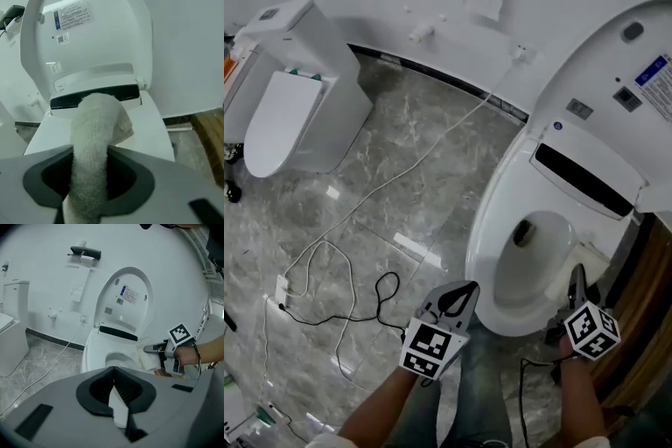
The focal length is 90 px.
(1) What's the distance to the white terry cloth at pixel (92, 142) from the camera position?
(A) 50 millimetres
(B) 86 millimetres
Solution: (B) 86 millimetres
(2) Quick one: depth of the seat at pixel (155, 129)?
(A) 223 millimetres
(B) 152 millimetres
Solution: (A) 223 millimetres
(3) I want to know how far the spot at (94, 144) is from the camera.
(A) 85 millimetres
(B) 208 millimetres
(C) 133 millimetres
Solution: (A) 85 millimetres
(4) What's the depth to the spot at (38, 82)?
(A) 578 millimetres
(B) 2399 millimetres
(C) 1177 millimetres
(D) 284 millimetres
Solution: (D) 284 millimetres
